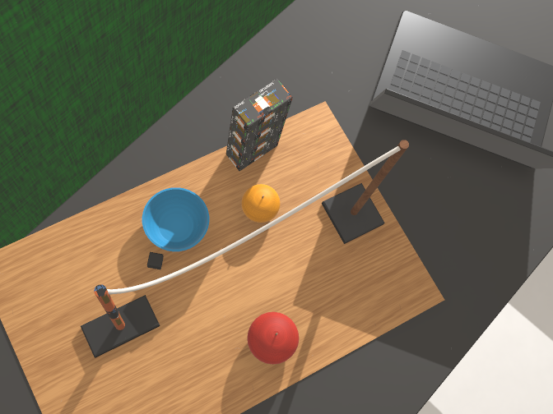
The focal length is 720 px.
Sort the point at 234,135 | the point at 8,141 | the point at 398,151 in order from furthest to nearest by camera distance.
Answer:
the point at 8,141
the point at 234,135
the point at 398,151

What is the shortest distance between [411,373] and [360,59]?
55.1cm

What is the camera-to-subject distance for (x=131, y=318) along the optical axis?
107.2 cm

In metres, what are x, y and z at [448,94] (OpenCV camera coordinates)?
(0.303, -0.199, 1.264)

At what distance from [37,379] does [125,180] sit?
0.335 meters

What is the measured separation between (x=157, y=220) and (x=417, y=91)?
50.6cm

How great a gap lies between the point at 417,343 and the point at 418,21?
0.580 m

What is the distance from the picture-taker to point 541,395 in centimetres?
206.6

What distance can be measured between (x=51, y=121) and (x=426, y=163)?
732 millimetres

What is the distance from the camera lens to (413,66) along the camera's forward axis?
50.10 inches

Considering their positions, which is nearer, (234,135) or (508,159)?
(234,135)

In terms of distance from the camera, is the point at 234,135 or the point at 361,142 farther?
the point at 361,142

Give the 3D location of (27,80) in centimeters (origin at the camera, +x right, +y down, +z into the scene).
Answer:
(-43.1, -21.9, 123.3)

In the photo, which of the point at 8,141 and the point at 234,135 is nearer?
the point at 234,135

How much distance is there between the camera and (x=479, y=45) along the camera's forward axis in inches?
51.32

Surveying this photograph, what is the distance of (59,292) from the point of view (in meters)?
1.086

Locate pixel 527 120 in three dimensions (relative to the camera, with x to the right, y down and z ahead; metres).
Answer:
(0.441, -0.153, 1.266)

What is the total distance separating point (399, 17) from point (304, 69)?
0.214 m

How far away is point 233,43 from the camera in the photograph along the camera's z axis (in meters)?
1.898

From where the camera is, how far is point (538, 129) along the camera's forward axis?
4.149 feet

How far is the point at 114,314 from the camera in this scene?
940 mm

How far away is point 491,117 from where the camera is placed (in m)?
1.259

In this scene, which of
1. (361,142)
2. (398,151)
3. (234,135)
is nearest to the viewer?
(398,151)
